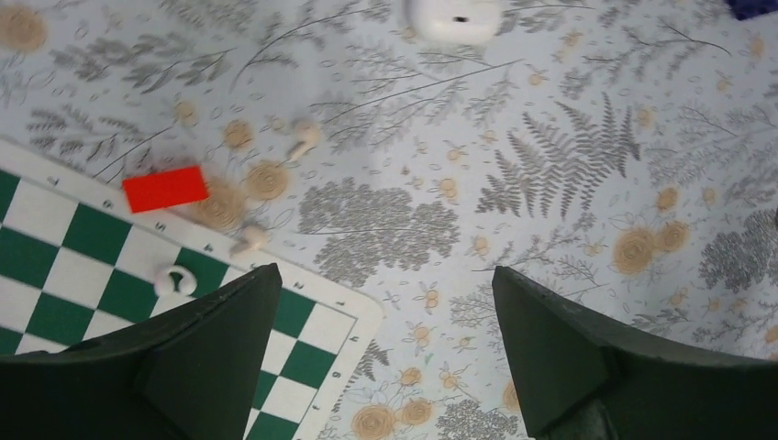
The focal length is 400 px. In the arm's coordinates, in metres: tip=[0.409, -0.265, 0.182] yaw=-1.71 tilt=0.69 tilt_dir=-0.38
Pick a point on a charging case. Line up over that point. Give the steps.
Charging case: pixel (461, 22)
Going straight down, the gripper lands at: (346, 204)
Offset right in the picture ≈ 0.081 m
Offset up in the picture ≈ 0.131 m
Picture right, in the arm's axes = (cos(yaw), sin(yaw)) = (cos(-1.71), sin(-1.71)) = (-0.139, -0.990)
Picture up, in the arm's axes = (-sin(yaw), cos(yaw)) = (0.990, -0.139)
Move = offset right × picture right + offset up × picture up = 0.081 × (-0.139, -0.990) + 0.131 × (0.990, -0.139) = (0.118, -0.098) m
Target = tip + move = (0.409, -0.265) + (0.118, -0.098) = (0.527, -0.363) m
Length of the move = √(0.118² + (-0.098)²) = 0.153 m
Lined up already (within 0.02 m)? 0.153 ≥ 0.02, so no
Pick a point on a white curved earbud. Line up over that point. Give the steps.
White curved earbud: pixel (163, 281)
Going straight down, the gripper lands at: (346, 204)
Offset right in the picture ≈ -0.138 m
Offset up in the picture ≈ -0.054 m
Picture right, in the arm's axes = (cos(yaw), sin(yaw)) = (cos(-1.71), sin(-1.71)) = (-0.139, -0.990)
Picture up, in the arm's axes = (-sin(yaw), cos(yaw)) = (0.990, -0.139)
Move = offset right × picture right + offset up × picture up = -0.138 × (-0.139, -0.990) + (-0.054) × (0.990, -0.139) = (-0.034, 0.144) m
Target = tip + move = (0.409, -0.265) + (-0.034, 0.144) = (0.375, -0.121) m
Length of the move = √((-0.034)² + 0.144²) = 0.148 m
Lined up already (within 0.02 m)? 0.148 ≥ 0.02, so no
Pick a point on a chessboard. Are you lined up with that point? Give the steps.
Chessboard: pixel (84, 252)
Going straight down, the gripper lands at: (346, 204)
Offset right in the picture ≈ -0.192 m
Offset up in the picture ≈ -0.030 m
Picture right, in the arm's axes = (cos(yaw), sin(yaw)) = (cos(-1.71), sin(-1.71)) = (-0.139, -0.990)
Picture up, in the arm's axes = (-sin(yaw), cos(yaw)) = (0.990, -0.139)
Move = offset right × picture right + offset up × picture up = -0.192 × (-0.139, -0.990) + (-0.030) × (0.990, -0.139) = (-0.003, 0.194) m
Target = tip + move = (0.409, -0.265) + (-0.003, 0.194) = (0.406, -0.071) m
Length of the move = √((-0.003)² + 0.194²) = 0.194 m
Lined up (within 0.02 m)? 0.194 ≥ 0.02, so no
